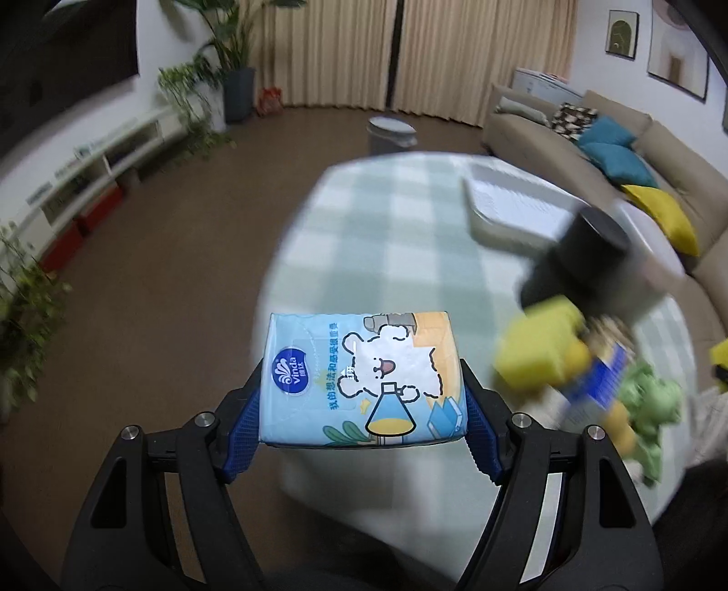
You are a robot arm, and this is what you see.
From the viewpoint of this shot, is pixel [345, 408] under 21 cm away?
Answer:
yes
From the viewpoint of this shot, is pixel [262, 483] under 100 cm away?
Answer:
yes
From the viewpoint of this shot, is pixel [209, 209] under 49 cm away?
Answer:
no
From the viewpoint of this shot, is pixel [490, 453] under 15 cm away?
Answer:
yes
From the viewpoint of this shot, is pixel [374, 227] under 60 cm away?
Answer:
yes
